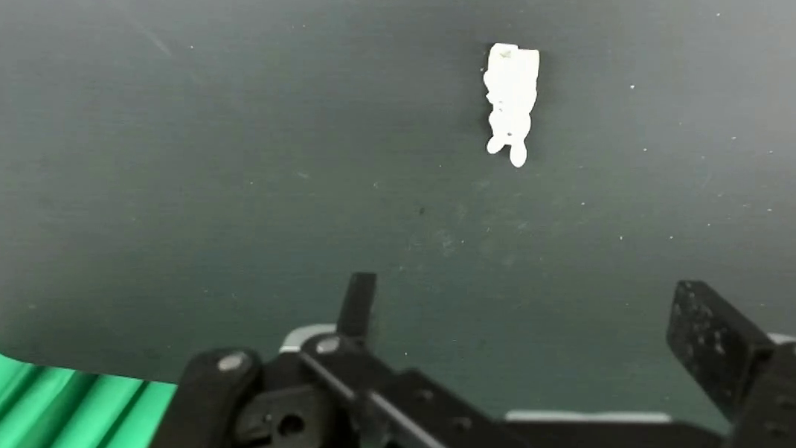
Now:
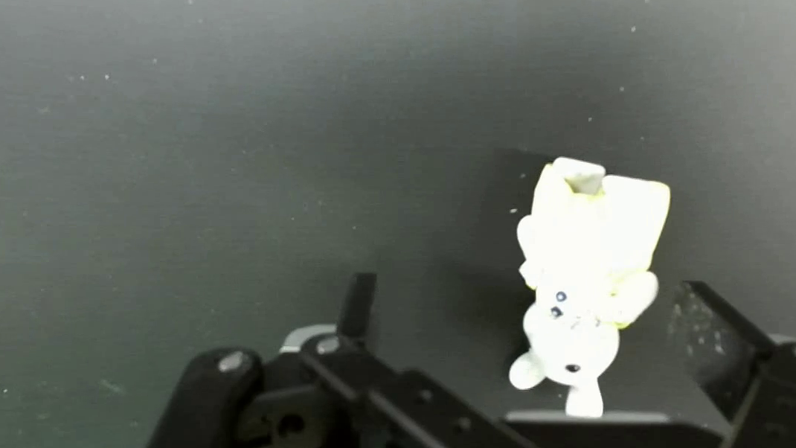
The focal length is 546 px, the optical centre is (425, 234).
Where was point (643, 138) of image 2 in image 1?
[533, 31]
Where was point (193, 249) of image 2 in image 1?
[340, 102]
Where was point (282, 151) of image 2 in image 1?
[379, 52]
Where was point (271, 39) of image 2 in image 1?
[373, 3]
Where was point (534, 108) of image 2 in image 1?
[486, 22]
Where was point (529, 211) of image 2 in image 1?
[489, 69]
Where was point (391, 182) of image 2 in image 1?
[427, 61]
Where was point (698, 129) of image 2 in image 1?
[556, 24]
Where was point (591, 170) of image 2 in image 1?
[509, 47]
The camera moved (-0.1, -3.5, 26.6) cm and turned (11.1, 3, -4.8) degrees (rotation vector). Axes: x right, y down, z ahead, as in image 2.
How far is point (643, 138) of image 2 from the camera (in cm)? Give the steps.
Match in image 1: (533, 31)
Lens distortion: small
With the camera's turn undone = (533, 31) rotated by (-11.1, -3, 4.8) degrees = (510, 154)
Parallax in x = 510 − 643 = -133 px
Pixels from centre = 510 − 425 = 85 px
Depth = (focal length × move right − pixels from centre × move ahead) ÷ parallax = (546 × (-0.1) − 85 × 26.6) ÷ (-133) = (-54.6 − 2261) ÷ (-133) = -2315.6 ÷ (-133) = 17.4 cm
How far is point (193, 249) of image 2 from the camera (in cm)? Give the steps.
Match in image 1: (340, 102)
Lens distortion: small
With the camera's turn undone = (340, 102) rotated by (-11.1, -3, 4.8) degrees = (320, 202)
Parallax in x = 320 − 193 = 127 px
Pixels from centre = 320 − 425 = -105 px
Depth = (focal length × move right − pixels from centre × move ahead) ÷ parallax = (546 × (-0.1) − (-105) × 26.6) ÷ 127 = (-54.6 − (-2793)) ÷ 127 = 2738.4 ÷ 127 = 21.6 cm
